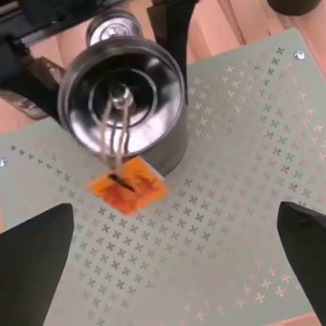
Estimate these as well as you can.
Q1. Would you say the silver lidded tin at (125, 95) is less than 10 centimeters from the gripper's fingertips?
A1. yes

